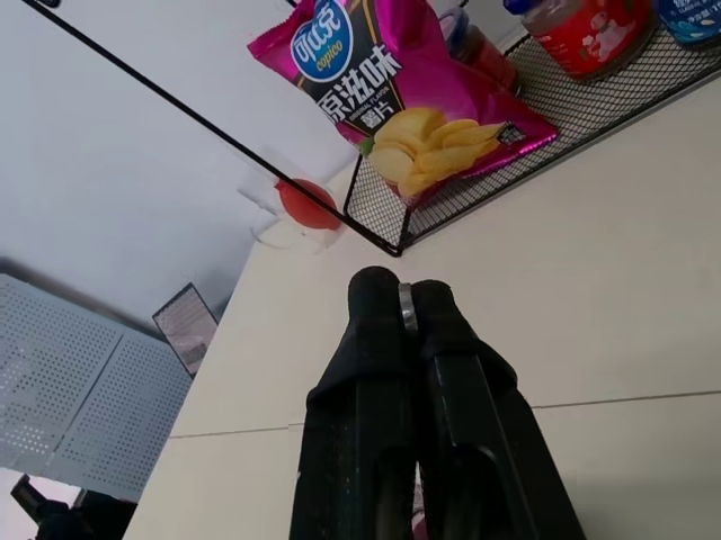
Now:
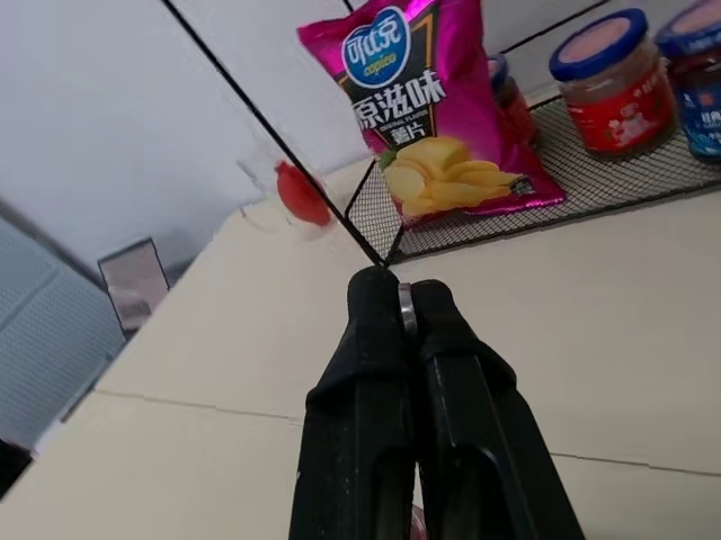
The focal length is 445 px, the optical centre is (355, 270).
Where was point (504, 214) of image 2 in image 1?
[500, 167]
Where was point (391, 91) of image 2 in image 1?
[348, 78]
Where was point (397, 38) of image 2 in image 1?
[337, 25]
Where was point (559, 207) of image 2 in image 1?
[553, 144]
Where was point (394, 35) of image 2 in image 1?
[334, 22]
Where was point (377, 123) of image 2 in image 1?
[346, 113]
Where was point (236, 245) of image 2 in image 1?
[264, 269]
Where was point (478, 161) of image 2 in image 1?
[455, 121]
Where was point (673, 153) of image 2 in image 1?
[660, 52]
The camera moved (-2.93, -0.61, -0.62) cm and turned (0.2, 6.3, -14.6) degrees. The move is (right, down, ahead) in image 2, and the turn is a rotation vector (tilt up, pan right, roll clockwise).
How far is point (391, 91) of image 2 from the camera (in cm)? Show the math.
Same point in image 1: (348, 78)
Lens distortion: small
Corrected for the turn = (348, 78) rotated by (-0.2, -6.3, 14.6) degrees = (348, 78)
Parallax in x = 348 − 391 = -43 px
Pixels from centre = 348 − 355 = -7 px
Depth = (focal length × move right − pixels from centre × move ahead) ÷ parallax = (445 × (-2.93) − (-7) × (-0.62)) ÷ (-43) = (-1303.85 − 4.34) ÷ (-43) = -1308.19 ÷ (-43) = 30.4 cm
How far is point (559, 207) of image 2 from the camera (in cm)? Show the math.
Same point in image 1: (553, 144)
Lens distortion: small
Corrected for the turn = (553, 144) rotated by (-0.2, -6.3, 14.6) degrees = (521, 197)
Parallax in x = 521 − 559 = -38 px
Pixels from centre = 521 − 355 = 166 px
Depth = (focal length × move right − pixels from centre × move ahead) ÷ parallax = (445 × (-2.93) − 166 × (-0.62)) ÷ (-38) = (-1303.85 − (-102.92)) ÷ (-38) = -1200.93 ÷ (-38) = 31.6 cm
